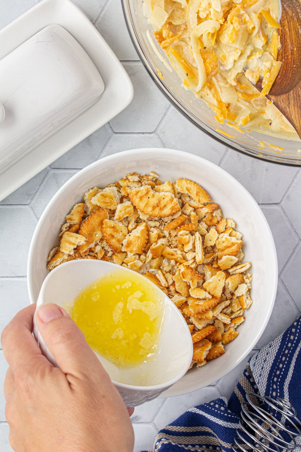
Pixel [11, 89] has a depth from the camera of 39 cm.
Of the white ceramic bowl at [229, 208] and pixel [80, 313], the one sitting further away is the white ceramic bowl at [229, 208].
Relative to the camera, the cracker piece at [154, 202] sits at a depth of 39 cm.
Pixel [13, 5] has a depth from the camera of 41 cm.
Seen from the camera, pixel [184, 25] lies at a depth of 36 cm.
